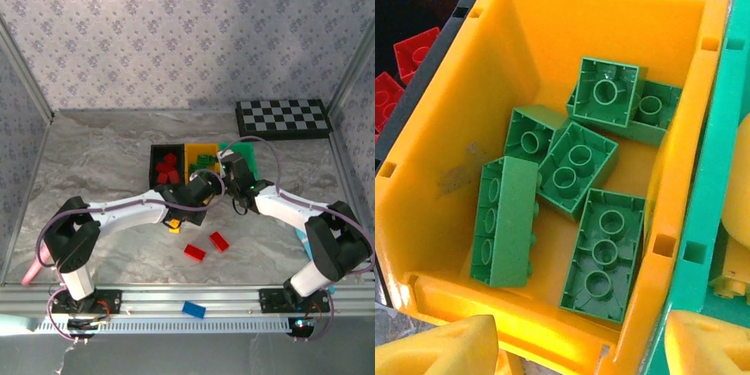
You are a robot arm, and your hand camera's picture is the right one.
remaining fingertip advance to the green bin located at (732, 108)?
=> I'd say 5.8 cm.
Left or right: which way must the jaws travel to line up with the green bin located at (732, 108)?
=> Should be right.
